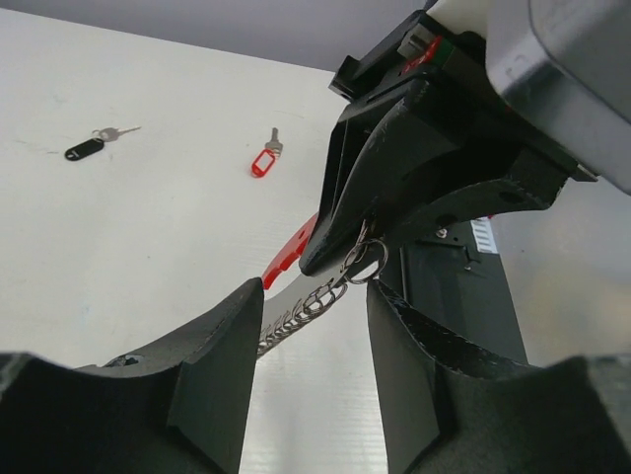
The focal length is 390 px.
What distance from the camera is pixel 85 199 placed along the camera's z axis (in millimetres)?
442

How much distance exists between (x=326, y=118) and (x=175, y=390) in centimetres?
58.8

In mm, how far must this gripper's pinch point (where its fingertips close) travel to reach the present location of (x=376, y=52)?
101

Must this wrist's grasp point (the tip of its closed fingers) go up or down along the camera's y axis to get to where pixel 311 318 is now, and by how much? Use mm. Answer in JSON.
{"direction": "down", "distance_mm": 19}

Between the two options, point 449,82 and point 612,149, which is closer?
point 612,149

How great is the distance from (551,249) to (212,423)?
561 millimetres

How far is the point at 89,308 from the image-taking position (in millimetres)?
375

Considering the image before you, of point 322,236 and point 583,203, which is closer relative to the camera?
point 322,236

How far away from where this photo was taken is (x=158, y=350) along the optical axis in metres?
0.081

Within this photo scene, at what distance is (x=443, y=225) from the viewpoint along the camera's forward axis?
16.3 cm

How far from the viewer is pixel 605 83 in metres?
0.061

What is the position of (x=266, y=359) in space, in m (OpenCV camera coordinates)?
(-0.050, 0.114, 0.379)

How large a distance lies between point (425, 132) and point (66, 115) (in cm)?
55.6

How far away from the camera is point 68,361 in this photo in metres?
0.345

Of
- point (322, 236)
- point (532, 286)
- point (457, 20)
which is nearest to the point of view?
point (457, 20)

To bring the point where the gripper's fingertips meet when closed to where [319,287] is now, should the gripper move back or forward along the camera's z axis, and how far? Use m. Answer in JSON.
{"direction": "forward", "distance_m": 0.037}

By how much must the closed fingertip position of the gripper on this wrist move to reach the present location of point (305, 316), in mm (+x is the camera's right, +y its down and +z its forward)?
(-4, 18, 37)

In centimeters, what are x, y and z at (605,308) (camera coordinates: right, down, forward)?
(36.5, 8.3, 48.4)

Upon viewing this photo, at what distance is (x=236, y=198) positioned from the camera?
48.4 cm

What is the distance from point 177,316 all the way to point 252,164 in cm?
22.0

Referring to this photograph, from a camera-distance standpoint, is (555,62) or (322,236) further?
(322,236)

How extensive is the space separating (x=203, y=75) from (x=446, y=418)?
25.78 inches

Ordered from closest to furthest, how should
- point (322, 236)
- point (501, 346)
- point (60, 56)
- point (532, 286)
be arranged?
point (322, 236) → point (501, 346) → point (532, 286) → point (60, 56)

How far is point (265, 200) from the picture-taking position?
19.30 inches

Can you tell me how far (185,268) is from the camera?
0.419 meters

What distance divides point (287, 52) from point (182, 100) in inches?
9.51

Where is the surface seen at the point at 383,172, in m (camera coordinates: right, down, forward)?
(0.025, -0.027, 0.146)
